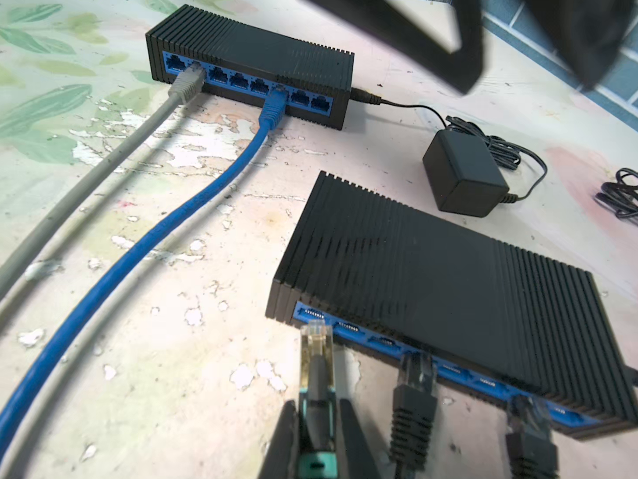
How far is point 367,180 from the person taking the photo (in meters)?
0.197

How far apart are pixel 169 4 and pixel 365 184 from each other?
0.279m

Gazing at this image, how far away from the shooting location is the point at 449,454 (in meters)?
0.111

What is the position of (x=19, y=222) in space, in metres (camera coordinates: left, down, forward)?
(0.133, -0.007, 0.129)

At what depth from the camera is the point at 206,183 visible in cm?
16.6

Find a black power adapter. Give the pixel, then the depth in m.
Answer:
(465, 179), 0.176 m

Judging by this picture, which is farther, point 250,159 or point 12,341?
point 250,159

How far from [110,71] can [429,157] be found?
0.233 meters

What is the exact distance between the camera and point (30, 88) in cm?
18.2

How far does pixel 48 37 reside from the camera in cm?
21.9

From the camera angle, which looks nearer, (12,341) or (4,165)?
(12,341)

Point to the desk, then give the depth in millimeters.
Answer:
(158,334), 114 millimeters

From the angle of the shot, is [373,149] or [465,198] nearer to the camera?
[465,198]

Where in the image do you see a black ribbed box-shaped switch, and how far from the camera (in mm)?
(432,289), 121 mm

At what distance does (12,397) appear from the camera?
0.286 feet

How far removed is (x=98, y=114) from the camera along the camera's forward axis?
0.593ft

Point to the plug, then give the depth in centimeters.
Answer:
[316,349], 9.7 centimeters

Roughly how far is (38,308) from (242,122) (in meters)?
0.149

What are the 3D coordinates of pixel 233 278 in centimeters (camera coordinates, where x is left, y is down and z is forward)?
(3.9, 1.7, 13.5)

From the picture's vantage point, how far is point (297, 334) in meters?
0.126

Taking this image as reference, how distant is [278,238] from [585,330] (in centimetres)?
13.9
